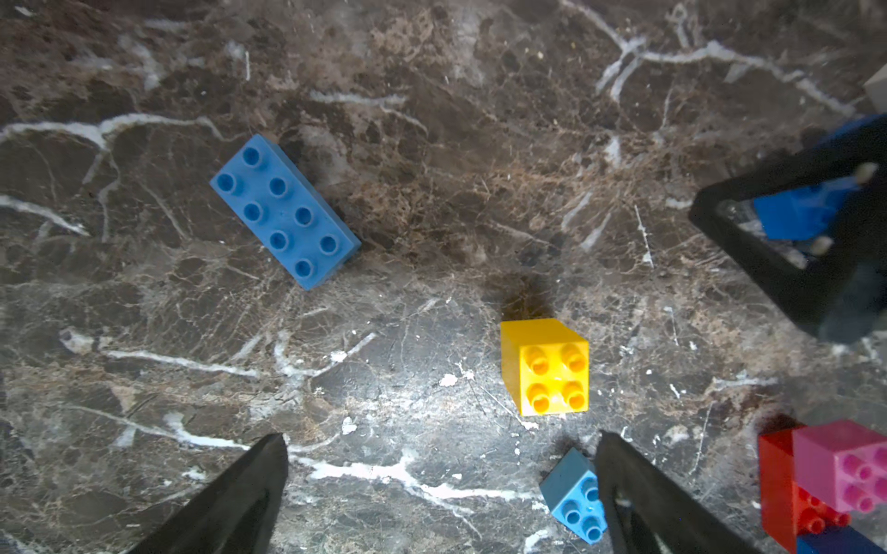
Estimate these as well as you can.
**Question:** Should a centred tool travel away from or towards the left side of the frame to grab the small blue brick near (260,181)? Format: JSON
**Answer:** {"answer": "towards"}

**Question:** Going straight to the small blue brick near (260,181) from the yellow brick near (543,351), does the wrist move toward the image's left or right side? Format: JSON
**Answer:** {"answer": "left"}

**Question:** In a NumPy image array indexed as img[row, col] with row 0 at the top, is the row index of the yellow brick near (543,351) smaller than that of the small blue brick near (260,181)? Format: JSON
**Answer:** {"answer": "no"}

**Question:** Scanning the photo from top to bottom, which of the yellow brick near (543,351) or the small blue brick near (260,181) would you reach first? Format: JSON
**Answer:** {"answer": "the small blue brick"}

